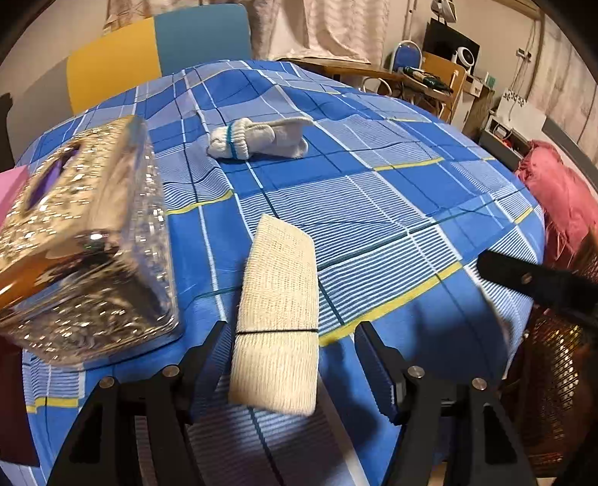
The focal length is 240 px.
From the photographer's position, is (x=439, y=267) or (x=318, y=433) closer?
(x=318, y=433)

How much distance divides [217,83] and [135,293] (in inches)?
21.69

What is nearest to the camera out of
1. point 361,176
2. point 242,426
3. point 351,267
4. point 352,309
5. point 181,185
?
point 242,426

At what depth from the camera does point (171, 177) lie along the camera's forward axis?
236 millimetres

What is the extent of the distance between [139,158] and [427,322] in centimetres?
21.9

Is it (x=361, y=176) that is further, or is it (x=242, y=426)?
(x=361, y=176)

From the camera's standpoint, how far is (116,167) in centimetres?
8.3

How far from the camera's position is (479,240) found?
0.202 m

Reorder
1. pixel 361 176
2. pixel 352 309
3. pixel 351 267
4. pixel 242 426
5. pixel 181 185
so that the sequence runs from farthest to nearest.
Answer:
pixel 361 176, pixel 181 185, pixel 351 267, pixel 352 309, pixel 242 426

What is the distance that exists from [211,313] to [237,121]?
8.39 inches

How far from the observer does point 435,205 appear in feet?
0.760

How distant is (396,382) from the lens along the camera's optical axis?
0.066 metres

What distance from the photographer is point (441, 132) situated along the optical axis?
0.418 m

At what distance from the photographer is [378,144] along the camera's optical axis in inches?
12.42

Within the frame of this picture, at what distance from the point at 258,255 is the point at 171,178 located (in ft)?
0.613

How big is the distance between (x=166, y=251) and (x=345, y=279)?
123 millimetres

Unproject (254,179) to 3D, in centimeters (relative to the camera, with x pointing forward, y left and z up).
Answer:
(23.9, 4.6, 6.7)

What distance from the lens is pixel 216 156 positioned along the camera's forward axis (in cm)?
25.1

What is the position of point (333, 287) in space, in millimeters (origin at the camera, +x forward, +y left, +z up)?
(159, -24, -30)

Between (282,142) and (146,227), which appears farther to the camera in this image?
(282,142)

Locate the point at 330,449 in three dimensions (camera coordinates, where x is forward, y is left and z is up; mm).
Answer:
(90, -18, -111)

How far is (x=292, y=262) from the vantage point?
12.8 cm

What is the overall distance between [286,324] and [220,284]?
0.190 ft
